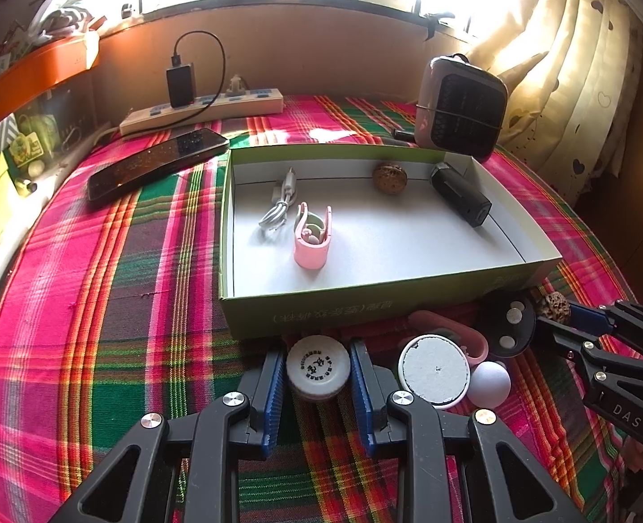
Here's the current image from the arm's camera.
1. Camera-wise, the surface at column 370, row 229 or the surface at column 463, row 367, which is closer?
a) the surface at column 463, row 367 b) the surface at column 370, row 229
a)
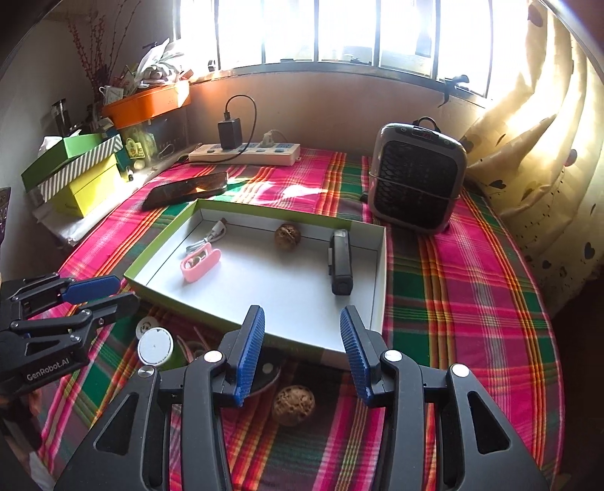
2. Camera-wise, the surface at column 277, row 265 or the surface at column 384, row 206, which is closer?
a) the surface at column 277, row 265 b) the surface at column 384, row 206
a)
